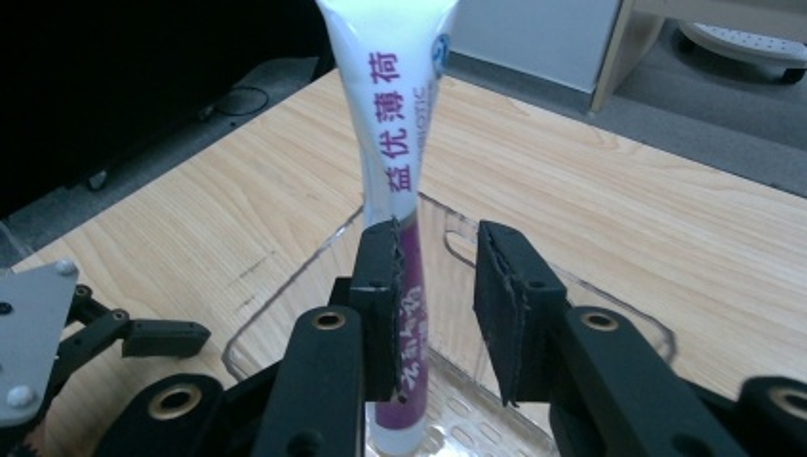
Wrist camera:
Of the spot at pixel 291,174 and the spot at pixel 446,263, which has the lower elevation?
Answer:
The spot at pixel 291,174.
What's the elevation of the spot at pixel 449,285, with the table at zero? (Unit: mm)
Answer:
About 74 millimetres.
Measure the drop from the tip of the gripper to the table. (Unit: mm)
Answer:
About 138 millimetres.
